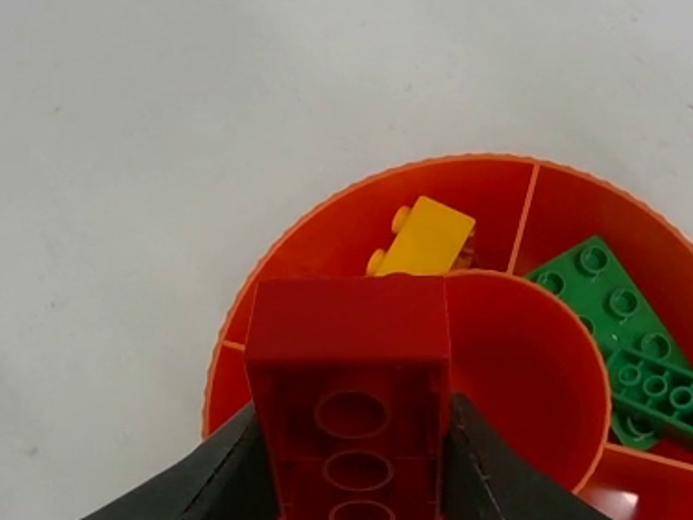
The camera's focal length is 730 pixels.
Q: Which is farther out, the spot at pixel (76, 507) or the spot at pixel (200, 111)? Return JSON.
A: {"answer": "spot at pixel (200, 111)"}
Q: Which is farther out, the spot at pixel (311, 321) or the spot at pixel (583, 184)? Return JSON.
A: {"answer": "spot at pixel (583, 184)"}
Q: Which is farther out, the spot at pixel (411, 383) or the spot at pixel (200, 13)? Return JSON.
A: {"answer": "spot at pixel (200, 13)"}
